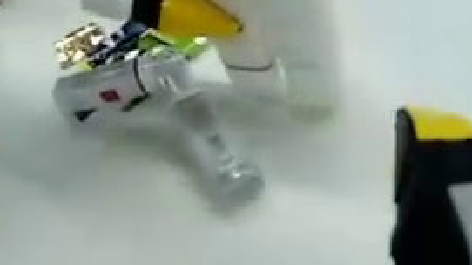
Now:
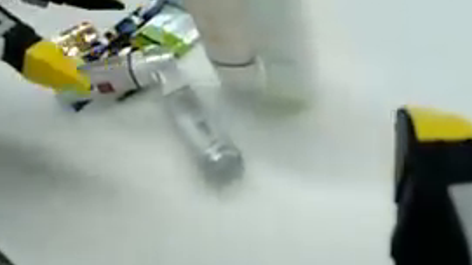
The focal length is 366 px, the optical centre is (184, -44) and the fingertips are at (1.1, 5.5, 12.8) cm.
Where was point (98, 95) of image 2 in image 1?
[103, 103]
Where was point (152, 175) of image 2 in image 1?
[161, 194]
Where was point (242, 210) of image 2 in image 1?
[260, 232]
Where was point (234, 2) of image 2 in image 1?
out of view
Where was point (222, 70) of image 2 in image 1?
[237, 75]
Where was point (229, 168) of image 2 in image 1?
[246, 188]
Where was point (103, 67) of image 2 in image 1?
[109, 72]
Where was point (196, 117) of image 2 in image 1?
[209, 130]
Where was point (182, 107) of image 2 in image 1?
[193, 117]
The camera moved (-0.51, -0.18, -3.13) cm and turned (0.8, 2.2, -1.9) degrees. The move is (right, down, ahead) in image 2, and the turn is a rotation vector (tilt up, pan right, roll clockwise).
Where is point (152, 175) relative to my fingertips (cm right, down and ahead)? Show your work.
Match in image 1: (161, 194)
Lens distortion: too large to triangulate
Depth by eye: about 23.7 cm
Right of the camera: about -2.4 cm
Down from the camera: about 16.3 cm
Offset = (right, down, depth) - fingertips = (-2.4, 16.3, 23.7) - (1.1, 5.5, 12.8) = (-3.5, 10.8, 10.9) cm
Is that point where the fingertips would close? no
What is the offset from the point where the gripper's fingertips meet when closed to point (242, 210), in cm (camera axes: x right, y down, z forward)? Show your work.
Match in image 1: (260, 232)
Lens distortion: too large to triangulate
Depth by eye: about 19.1 cm
Right of the camera: about 3.7 cm
Down from the camera: about 16.3 cm
Offset = (right, down, depth) - fingertips = (3.7, 16.3, 19.1) - (1.1, 5.5, 12.8) = (2.6, 10.8, 6.3) cm
Is that point where the fingertips would close? no
